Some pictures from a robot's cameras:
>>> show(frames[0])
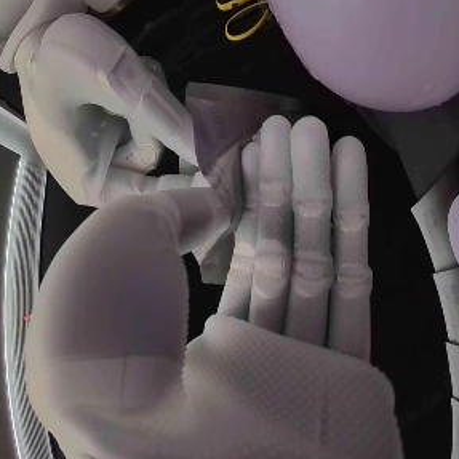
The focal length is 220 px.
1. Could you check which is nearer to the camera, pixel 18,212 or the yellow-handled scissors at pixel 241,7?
the yellow-handled scissors at pixel 241,7
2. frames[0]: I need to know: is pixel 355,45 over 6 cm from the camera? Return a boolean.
true
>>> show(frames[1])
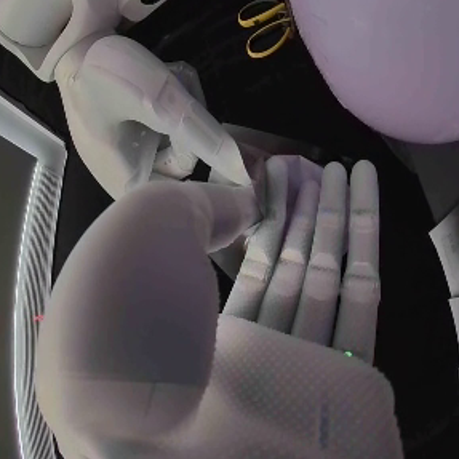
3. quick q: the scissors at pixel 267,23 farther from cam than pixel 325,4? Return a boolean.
true
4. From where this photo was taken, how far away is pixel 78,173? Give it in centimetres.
107.3 cm
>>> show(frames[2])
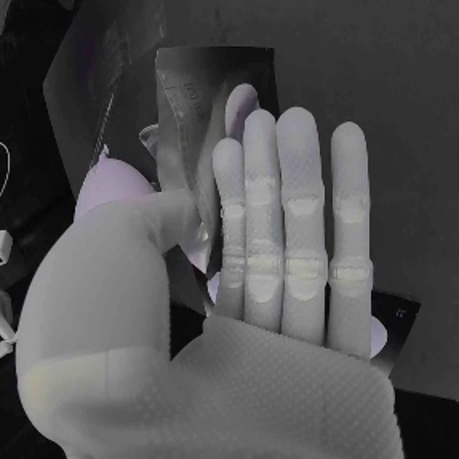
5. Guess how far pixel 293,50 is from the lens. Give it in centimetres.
18.5 cm
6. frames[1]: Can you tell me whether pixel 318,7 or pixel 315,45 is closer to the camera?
pixel 318,7
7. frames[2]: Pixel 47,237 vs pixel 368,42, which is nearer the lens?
pixel 368,42
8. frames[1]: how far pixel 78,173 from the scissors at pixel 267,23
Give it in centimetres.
123.5 cm
